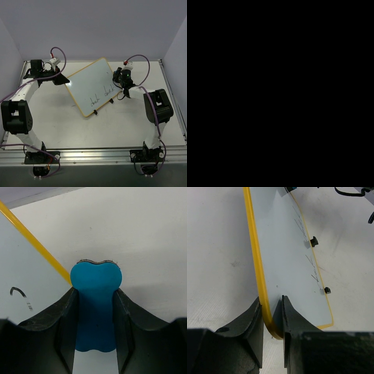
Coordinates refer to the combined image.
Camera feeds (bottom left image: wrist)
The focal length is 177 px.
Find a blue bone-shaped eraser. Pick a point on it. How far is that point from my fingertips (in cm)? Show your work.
Where the fingertips would meet: pixel (92, 288), depth ~ 14.9 cm
Blue bone-shaped eraser: pixel (96, 278), depth ~ 12.8 cm
Ahead = object depth - fingertip depth = 12.8 - 14.9 = -2.1 cm
Right of the fingertips ~ 0.3 cm
Down from the fingertips ~ -1.0 cm
Straight-line distance = sqrt(ahead**2 + right**2 + down**2) = sqrt((-2.1)**2 + 0.3**2 + (-1.0)**2) = 2.3 cm
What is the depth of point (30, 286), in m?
0.15
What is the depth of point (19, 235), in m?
0.14
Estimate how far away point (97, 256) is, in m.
0.27
